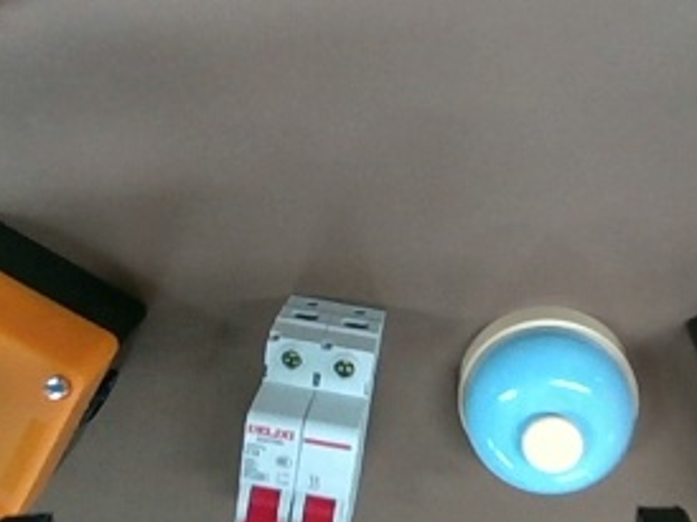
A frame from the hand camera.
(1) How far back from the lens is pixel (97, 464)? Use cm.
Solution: Around 40.1 centimetres.
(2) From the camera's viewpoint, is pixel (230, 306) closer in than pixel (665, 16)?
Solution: No
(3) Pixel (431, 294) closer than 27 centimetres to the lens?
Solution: No
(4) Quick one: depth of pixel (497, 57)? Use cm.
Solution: It's about 32.8 centimetres away.
